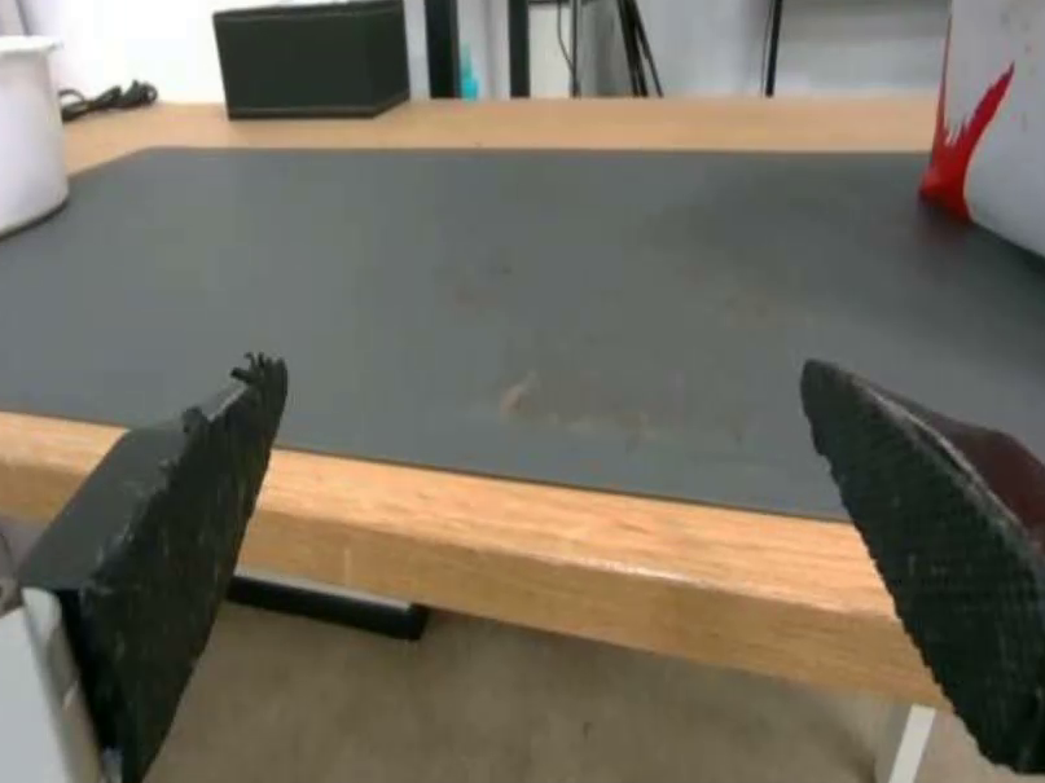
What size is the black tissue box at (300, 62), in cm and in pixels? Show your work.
Real size ≈ 22.3 cm
Edge pixels: (222, 68), (406, 56)
Apparent size = sqrt((406 - 222)^2 + (68 - 56)^2) = 184 px
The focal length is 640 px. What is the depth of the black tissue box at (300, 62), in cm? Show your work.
Depth = focal length * real size / apparent size = 640 * 22.3 / 184 = 77.6 cm
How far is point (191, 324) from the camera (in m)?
0.352
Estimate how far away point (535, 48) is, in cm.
183.5
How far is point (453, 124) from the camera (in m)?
0.699
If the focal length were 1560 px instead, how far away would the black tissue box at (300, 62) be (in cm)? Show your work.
Depth = focal length * real size / apparent size = 1560 * 22.3 / 184 = 189.1 cm
